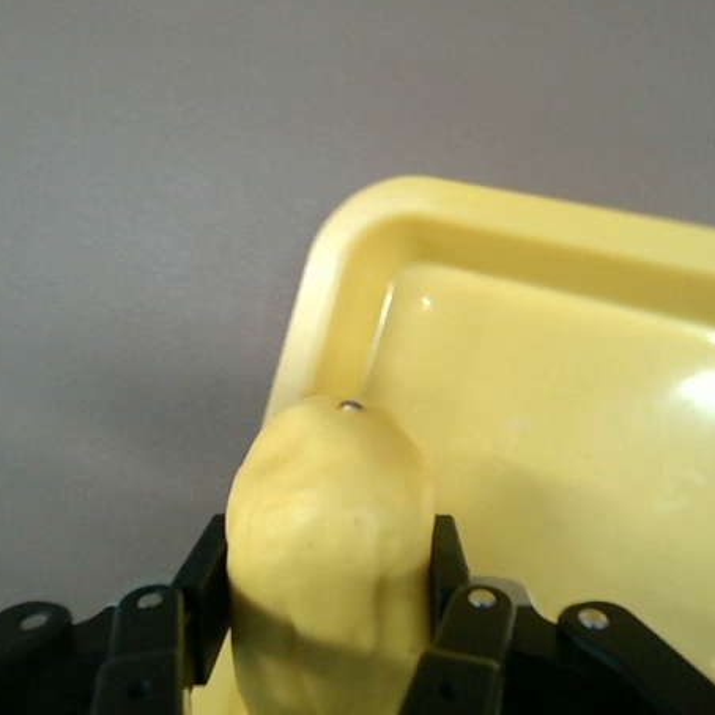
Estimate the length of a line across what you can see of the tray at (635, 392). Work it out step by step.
Real span ≈ 13.5 cm
Edges: (558, 612), (630, 214)
Span in the image = √((630 - 558)² + (612 - 214)²) = 404 px
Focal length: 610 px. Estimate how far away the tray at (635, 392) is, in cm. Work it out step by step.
Distance = focal length · real span / span in the image = 610 · 13.5 / 404 = 20.4 cm
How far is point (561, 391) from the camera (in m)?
0.217
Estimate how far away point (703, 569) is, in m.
0.199
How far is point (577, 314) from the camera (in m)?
0.218
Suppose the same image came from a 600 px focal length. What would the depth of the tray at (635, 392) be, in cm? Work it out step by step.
Distance = focal length · real span / span in the image = 600 · 13.5 / 404 = 20.0 cm
